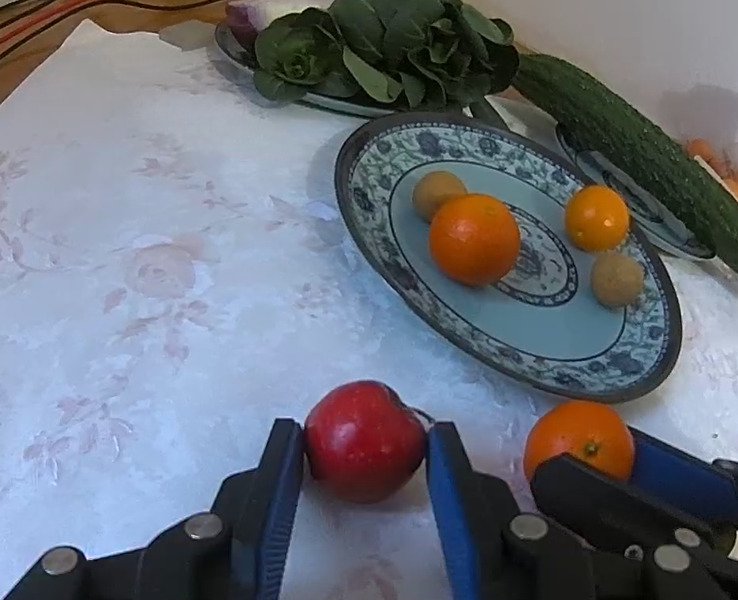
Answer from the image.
[INFO] true distance the point at column 45, row 55 to the red apple at column 357, row 430: 12.3 in
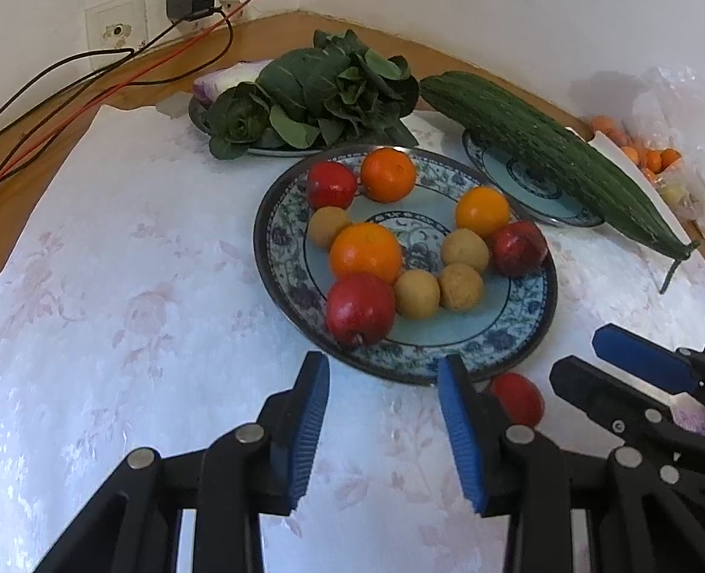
[INFO] true distance the blue patterned plate at column 457, row 334 to the point at column 596, row 416: 3.3 in
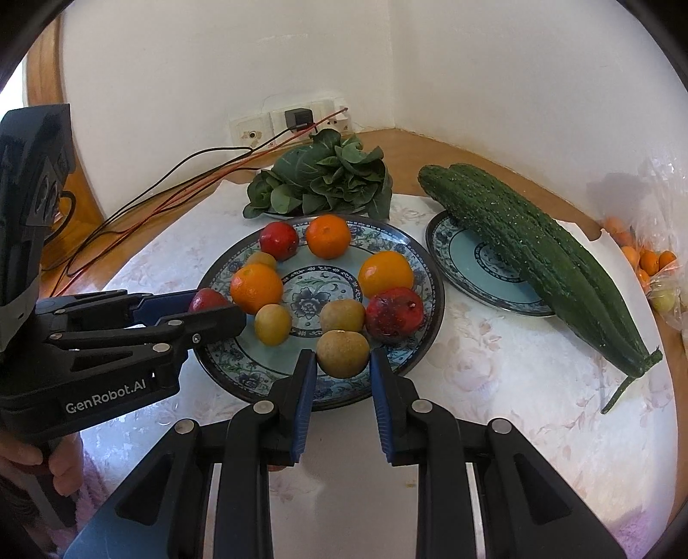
[INFO] true distance the point at column 473, row 91 to the brown-yellow fruit at column 342, row 352: 21.4 in
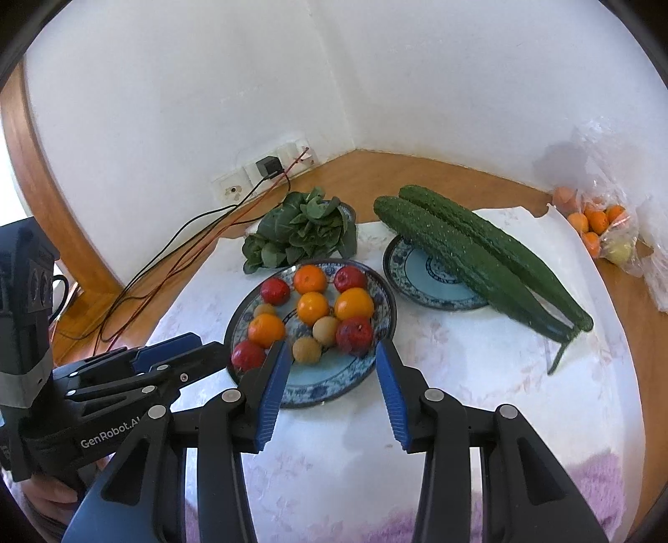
[INFO] true distance the blue patterned plate at column 334, row 376 to the small blue plate at column 422, row 284: 4.9 in
